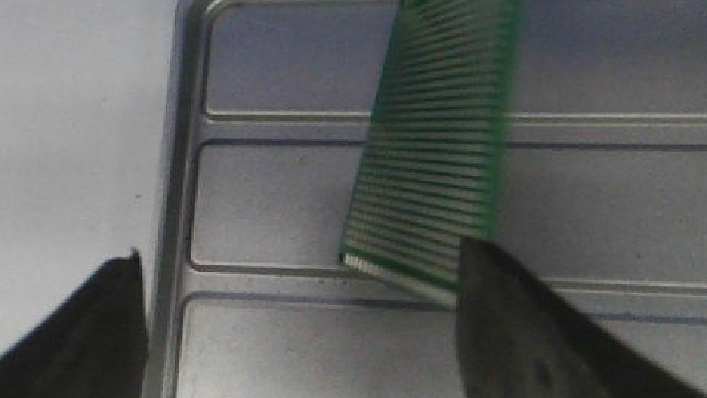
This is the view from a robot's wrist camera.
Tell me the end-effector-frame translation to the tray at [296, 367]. 0.1 cm to the left, 6.6 cm down and 6.4 cm forward.
